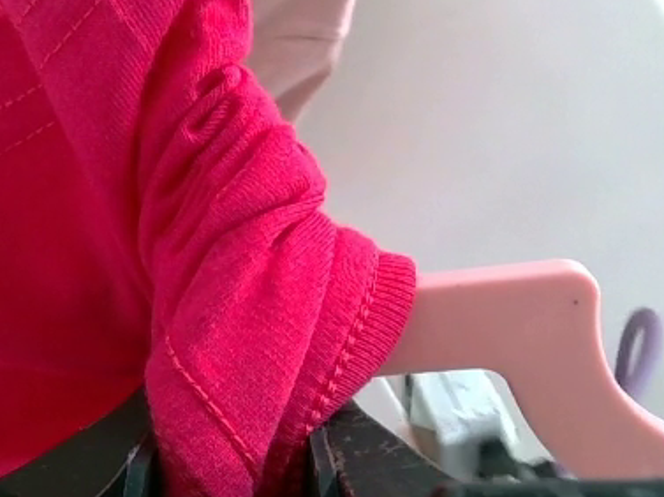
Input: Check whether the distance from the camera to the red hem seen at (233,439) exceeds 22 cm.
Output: No.
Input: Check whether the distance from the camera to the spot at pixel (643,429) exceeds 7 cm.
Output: Yes.
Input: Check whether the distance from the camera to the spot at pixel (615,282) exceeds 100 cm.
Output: No.
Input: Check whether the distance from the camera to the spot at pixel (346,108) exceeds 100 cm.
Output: No.
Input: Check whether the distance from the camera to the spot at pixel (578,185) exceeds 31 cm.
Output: Yes.
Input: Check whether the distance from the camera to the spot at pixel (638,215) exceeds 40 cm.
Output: Yes.
